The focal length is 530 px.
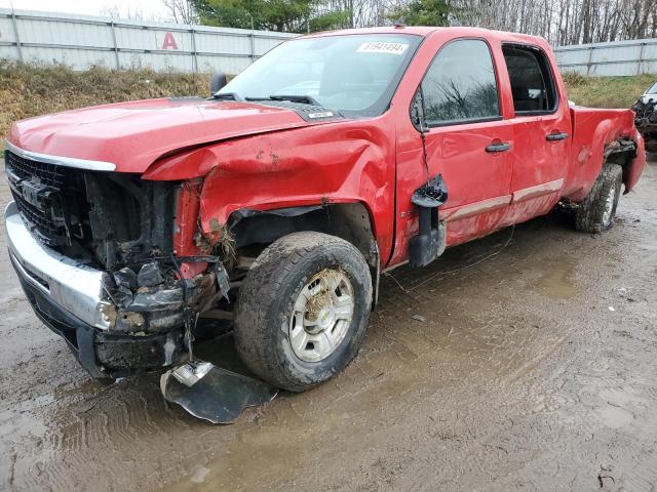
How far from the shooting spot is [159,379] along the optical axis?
3.04 metres

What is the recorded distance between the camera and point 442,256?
16.9ft

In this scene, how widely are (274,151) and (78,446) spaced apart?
1.68 meters

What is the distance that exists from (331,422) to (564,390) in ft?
4.37

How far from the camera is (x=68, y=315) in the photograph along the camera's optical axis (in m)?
2.36

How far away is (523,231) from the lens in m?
6.04

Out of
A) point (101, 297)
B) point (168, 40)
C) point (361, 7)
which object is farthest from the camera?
point (361, 7)

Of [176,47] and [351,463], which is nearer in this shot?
[351,463]

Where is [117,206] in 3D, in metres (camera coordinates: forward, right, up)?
(2.34, -0.93, 0.18)

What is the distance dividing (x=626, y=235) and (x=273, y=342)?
498cm

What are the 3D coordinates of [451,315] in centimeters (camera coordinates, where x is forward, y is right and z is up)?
(386, 90, -51)

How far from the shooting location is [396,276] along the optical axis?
4.62 metres

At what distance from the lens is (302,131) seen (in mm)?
2654

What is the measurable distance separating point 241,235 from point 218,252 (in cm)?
29

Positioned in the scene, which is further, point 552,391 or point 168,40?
point 168,40

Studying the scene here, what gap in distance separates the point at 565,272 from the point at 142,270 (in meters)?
3.89

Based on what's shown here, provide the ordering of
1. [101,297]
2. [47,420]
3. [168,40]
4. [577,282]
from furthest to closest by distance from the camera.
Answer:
[168,40] > [577,282] > [47,420] > [101,297]

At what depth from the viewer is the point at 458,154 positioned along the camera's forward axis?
11.5 ft

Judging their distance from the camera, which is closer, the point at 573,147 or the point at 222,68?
the point at 573,147

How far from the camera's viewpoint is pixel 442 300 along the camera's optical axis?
4105 mm

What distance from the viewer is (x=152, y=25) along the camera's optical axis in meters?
18.8

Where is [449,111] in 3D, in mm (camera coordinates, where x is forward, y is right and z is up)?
(3559, 814, 911)

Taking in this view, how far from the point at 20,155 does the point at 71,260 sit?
2.33ft
